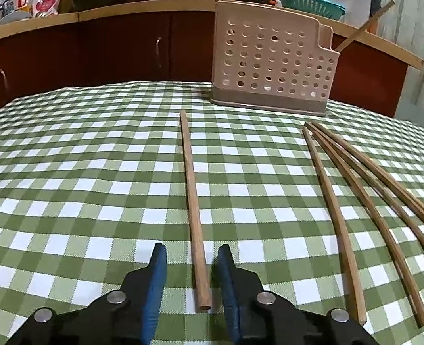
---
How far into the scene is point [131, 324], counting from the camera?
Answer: 62 mm
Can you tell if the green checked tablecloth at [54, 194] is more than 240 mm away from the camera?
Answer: No
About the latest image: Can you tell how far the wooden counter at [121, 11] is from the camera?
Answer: 614 mm
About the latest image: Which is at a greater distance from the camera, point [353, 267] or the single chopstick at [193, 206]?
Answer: The single chopstick at [193, 206]
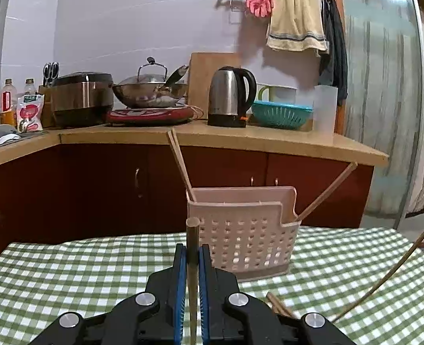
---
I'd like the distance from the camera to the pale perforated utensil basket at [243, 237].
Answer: 354 mm
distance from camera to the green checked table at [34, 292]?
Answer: 285 mm
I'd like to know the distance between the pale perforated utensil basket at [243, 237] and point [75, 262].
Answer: 309 mm
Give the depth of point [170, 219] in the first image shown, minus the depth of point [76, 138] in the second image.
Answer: -605 mm
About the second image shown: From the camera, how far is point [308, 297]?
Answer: 340 mm
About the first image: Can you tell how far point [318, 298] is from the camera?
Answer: 110 mm
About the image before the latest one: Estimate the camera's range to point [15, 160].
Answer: 190 mm
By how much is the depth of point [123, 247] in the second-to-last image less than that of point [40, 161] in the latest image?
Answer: 554 mm
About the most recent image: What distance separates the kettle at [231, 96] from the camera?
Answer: 869 mm
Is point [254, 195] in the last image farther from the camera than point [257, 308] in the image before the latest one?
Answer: Yes
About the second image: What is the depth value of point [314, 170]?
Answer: 692 mm
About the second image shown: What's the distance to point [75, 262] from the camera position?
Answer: 383 mm
